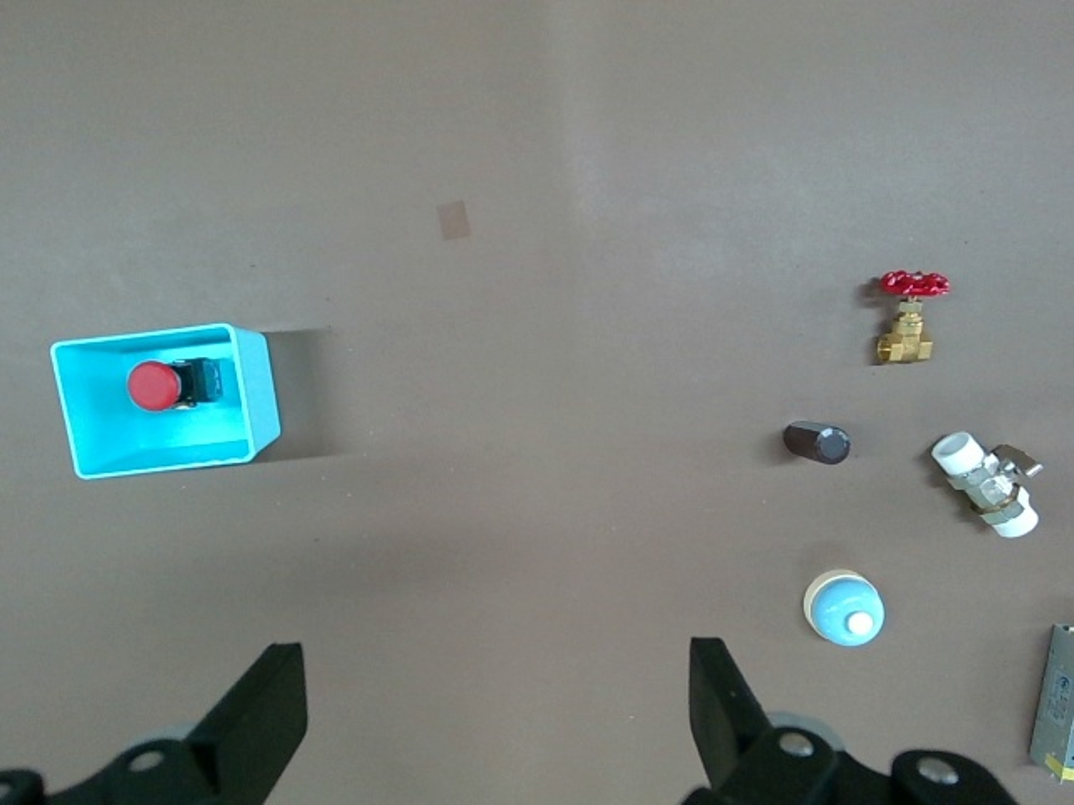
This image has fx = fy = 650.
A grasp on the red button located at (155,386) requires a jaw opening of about 3.9 centimetres.
